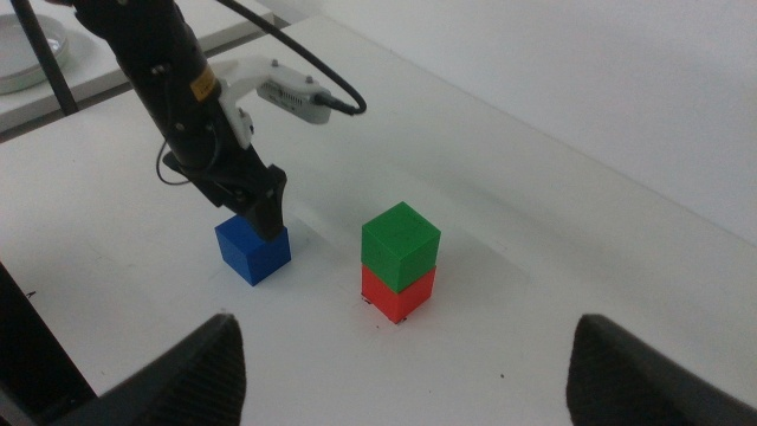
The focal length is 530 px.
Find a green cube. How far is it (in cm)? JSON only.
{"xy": [400, 236], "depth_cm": 45.9}
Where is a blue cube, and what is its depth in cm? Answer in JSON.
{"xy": [256, 256], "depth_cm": 51.4}
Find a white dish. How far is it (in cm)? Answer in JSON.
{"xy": [21, 75], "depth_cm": 72.6}
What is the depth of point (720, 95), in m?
0.54
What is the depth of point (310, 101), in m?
0.46
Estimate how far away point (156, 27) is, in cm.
33.7
